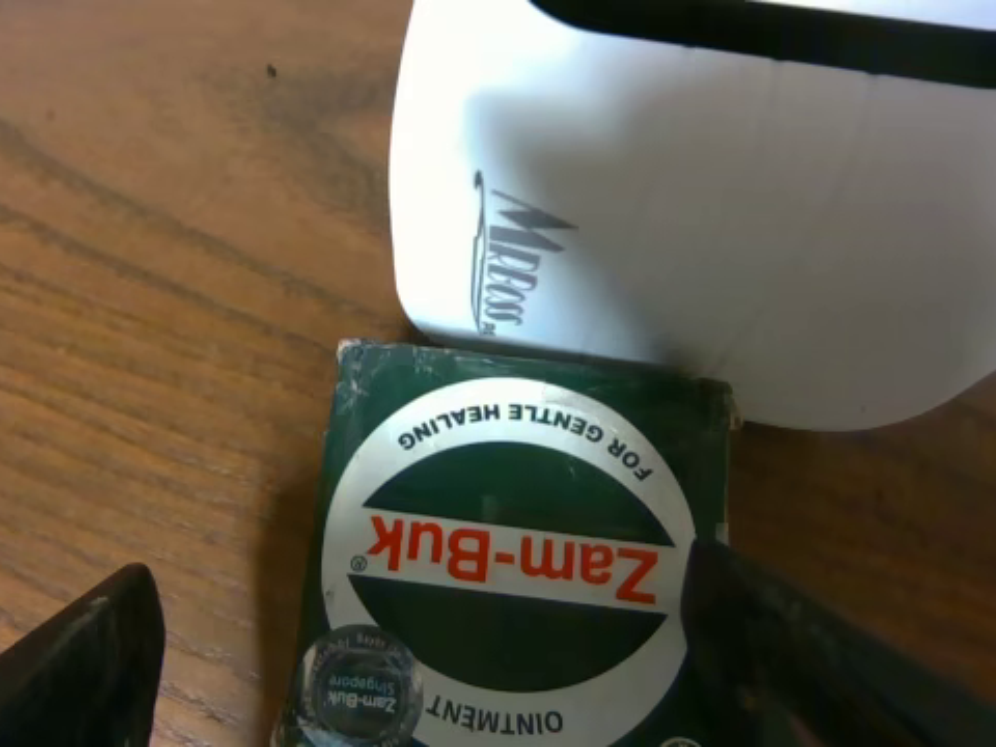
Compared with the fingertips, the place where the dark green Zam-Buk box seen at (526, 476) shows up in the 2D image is higher.
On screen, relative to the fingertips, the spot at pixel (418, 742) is lower.
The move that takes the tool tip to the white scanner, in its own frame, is 2 inches to the right, 2 inches up and 0 inches forward.
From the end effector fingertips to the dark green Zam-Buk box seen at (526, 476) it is 1 inch.
